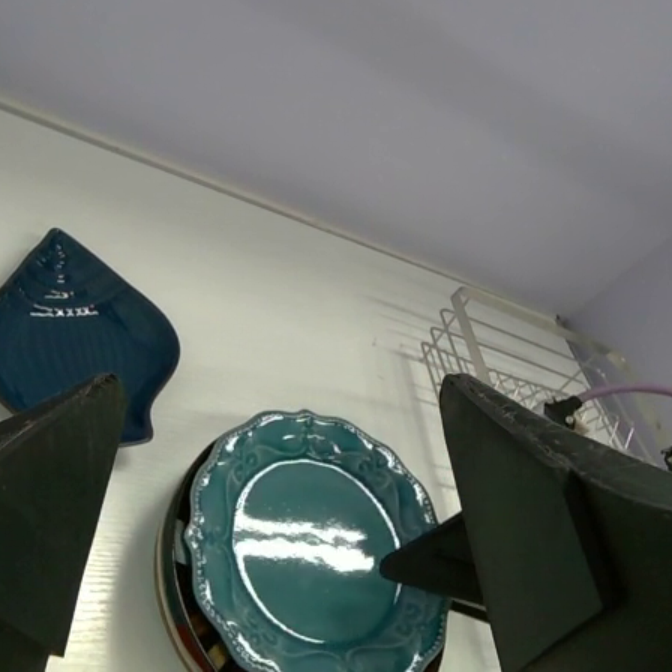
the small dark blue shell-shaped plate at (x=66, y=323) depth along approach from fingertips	20.8 cm
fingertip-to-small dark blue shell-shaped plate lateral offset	Left by 17.9 cm
